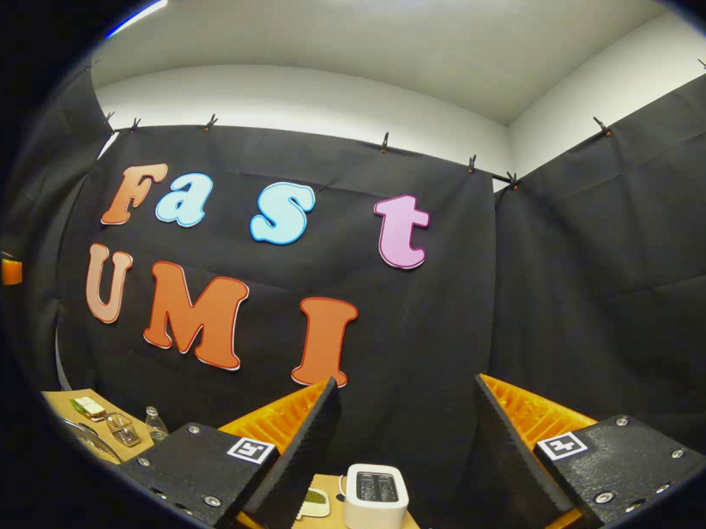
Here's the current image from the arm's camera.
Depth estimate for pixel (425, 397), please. 76.3 centimeters
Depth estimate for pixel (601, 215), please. 52.4 centimeters
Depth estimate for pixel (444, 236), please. 91.1 centimeters
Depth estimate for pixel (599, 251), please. 52.1 centimeters
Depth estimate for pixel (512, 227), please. 94.8 centimeters
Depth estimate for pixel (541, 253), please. 76.7 centimeters
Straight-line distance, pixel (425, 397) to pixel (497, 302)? 46.1 centimeters
